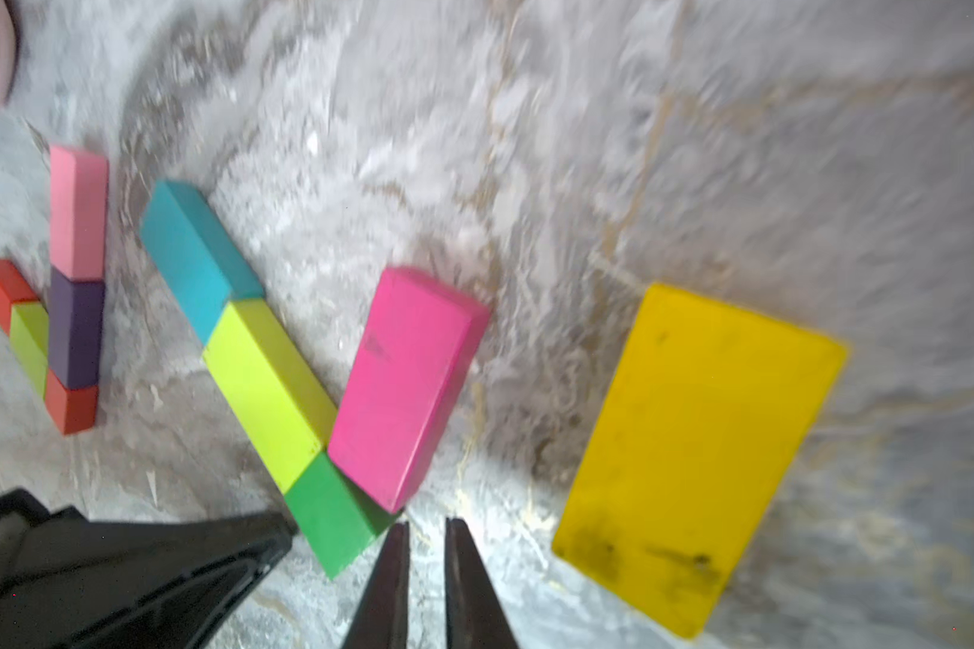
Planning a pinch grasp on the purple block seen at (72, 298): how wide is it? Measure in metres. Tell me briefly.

Looks like 0.028m.

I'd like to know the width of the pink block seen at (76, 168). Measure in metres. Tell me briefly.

0.027m, roughly.

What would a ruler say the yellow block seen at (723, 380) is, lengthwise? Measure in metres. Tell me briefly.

Around 0.060m long.

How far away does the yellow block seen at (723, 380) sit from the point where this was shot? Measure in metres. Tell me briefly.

Estimated at 0.072m.

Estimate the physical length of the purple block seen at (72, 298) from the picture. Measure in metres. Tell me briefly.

Approximately 0.061m.

